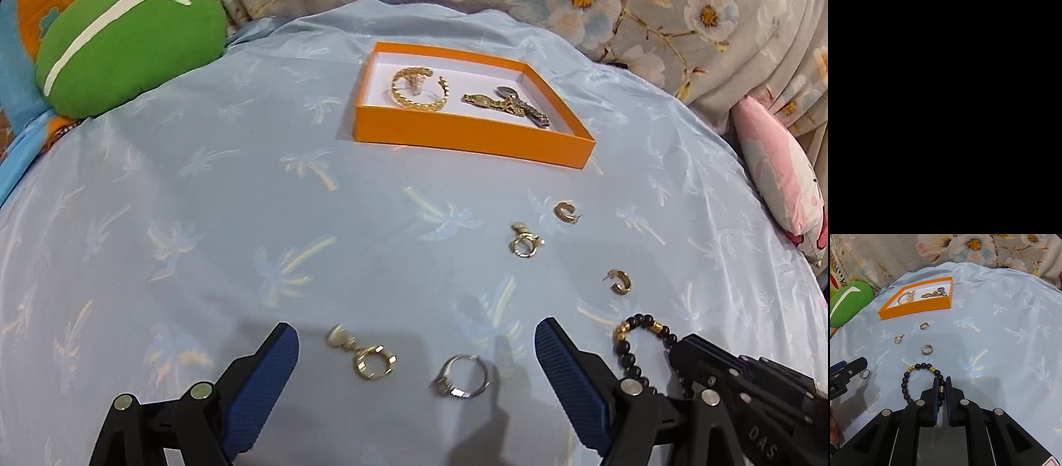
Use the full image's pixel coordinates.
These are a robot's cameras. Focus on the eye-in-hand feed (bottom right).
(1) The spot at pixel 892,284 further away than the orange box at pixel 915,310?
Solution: Yes.
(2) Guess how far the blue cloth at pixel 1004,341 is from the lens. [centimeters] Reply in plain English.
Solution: The z-distance from the camera to the blue cloth at pixel 1004,341 is 15.5 centimeters.
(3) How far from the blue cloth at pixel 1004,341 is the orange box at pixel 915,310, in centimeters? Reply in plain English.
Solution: Straight-line distance, the orange box at pixel 915,310 to the blue cloth at pixel 1004,341: 21.3 centimeters.
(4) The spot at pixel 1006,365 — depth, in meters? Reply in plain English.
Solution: The distance from the camera to the spot at pixel 1006,365 is 0.127 meters.
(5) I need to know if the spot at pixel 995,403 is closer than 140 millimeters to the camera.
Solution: Yes.
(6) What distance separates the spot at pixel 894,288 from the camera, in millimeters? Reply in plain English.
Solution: The camera is separated from the spot at pixel 894,288 by 456 millimeters.
